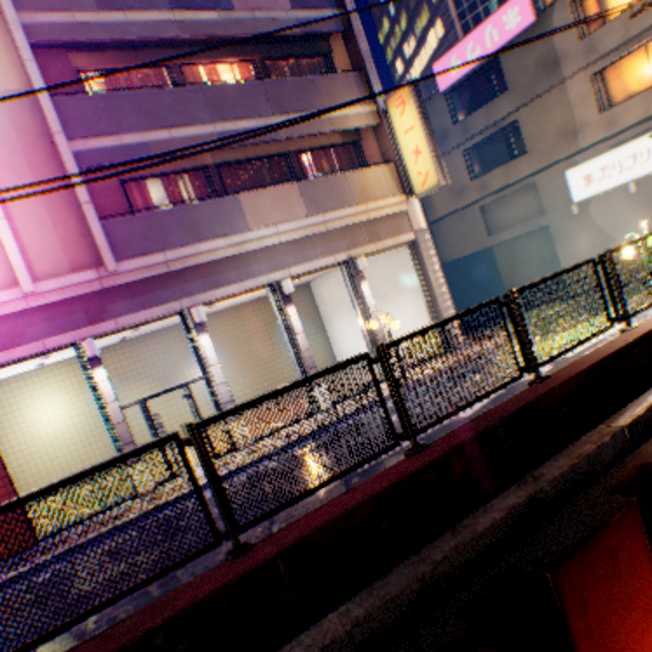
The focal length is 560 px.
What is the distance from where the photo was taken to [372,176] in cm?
1921

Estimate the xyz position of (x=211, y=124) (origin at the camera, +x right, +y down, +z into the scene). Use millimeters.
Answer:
(-3203, -5619, 16626)

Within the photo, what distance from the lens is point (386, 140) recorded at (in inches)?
779

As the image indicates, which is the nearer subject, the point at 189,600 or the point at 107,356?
the point at 189,600

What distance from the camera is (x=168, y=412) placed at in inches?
871

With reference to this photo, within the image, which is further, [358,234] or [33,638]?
[358,234]

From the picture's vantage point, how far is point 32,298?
538 inches

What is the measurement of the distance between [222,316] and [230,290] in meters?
7.85

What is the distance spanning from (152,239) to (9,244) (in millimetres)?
3292

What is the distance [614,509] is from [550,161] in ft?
77.5

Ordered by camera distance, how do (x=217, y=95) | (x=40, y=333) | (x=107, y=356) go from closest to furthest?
(x=40, y=333)
(x=217, y=95)
(x=107, y=356)

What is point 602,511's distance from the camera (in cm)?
568

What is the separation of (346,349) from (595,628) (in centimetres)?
2074

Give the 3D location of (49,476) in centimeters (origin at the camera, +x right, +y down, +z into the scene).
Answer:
(-977, 543, 1976)

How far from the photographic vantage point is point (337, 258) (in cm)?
1826

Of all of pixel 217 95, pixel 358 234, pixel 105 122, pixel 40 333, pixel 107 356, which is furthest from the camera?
pixel 107 356

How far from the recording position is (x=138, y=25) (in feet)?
52.6

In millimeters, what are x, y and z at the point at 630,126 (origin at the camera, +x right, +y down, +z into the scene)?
(12250, -7891, 22793)

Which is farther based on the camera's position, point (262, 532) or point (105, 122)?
point (105, 122)

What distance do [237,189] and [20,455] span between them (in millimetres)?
11862

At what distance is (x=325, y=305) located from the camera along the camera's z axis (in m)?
26.1

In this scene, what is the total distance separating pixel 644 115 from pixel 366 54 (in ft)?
37.4

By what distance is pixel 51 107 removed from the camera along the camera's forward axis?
14.4 meters
